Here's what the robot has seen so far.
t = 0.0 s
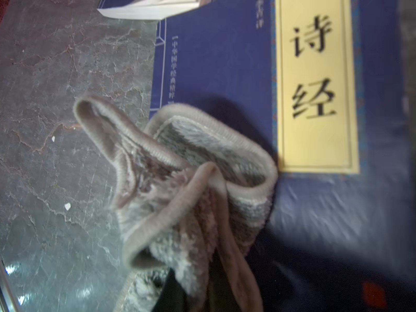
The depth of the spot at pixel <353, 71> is 8.1 cm.
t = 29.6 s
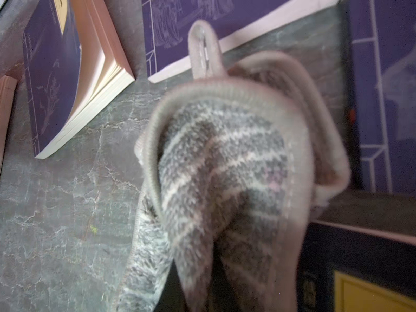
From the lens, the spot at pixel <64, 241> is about 15.2 cm away.
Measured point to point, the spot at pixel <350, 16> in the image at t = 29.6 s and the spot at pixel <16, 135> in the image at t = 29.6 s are 34.0 cm apart.
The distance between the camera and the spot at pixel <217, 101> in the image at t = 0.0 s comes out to 10.8 cm.
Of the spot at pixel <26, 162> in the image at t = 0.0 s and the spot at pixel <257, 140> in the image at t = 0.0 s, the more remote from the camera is the spot at pixel <26, 162> in the image at t = 0.0 s.
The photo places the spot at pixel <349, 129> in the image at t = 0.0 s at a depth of 7.9 cm.
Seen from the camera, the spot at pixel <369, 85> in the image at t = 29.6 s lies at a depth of 8.8 cm.
